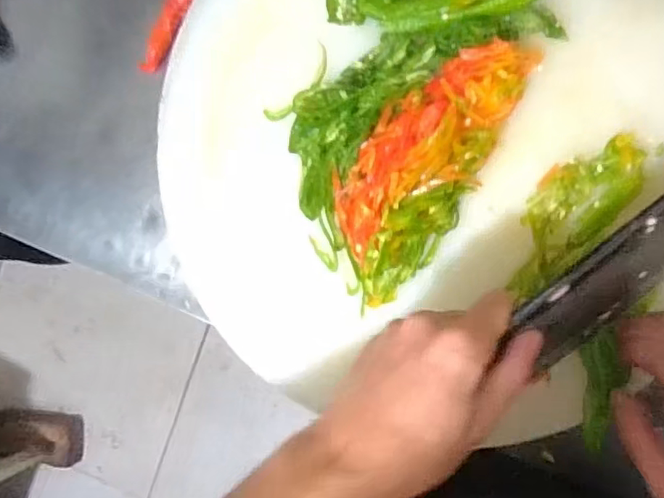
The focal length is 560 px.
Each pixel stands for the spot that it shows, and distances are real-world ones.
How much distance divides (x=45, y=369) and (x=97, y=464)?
0.924 feet

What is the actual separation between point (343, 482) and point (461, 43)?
0.276 meters

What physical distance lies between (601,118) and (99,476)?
1613 mm

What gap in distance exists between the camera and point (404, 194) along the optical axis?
364 mm

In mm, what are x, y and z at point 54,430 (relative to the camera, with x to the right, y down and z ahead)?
(-683, 457, 1576)

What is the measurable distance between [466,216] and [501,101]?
0.079 meters

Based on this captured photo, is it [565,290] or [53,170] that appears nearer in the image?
[565,290]

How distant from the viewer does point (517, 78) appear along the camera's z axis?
35.5cm

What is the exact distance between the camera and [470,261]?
1.261ft

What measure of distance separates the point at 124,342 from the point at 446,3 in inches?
57.47

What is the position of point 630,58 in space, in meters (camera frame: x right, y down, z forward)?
(0.200, -0.127, 0.346)

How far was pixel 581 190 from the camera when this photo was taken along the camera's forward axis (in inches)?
13.67

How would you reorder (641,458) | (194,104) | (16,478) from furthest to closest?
(16,478)
(194,104)
(641,458)

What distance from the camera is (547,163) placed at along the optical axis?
1.204 ft

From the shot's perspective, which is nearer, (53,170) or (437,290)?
(437,290)

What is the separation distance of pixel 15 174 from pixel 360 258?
404mm

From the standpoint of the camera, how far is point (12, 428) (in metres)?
1.575

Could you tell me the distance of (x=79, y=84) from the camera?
0.666 metres

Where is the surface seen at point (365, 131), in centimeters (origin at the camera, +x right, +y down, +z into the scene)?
(2.5, -7.9, 37.7)

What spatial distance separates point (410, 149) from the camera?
1.192 feet

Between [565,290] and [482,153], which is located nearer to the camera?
[565,290]

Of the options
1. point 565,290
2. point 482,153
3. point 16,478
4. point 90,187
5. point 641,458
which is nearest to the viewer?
point 565,290

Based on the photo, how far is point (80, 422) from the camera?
1.602m
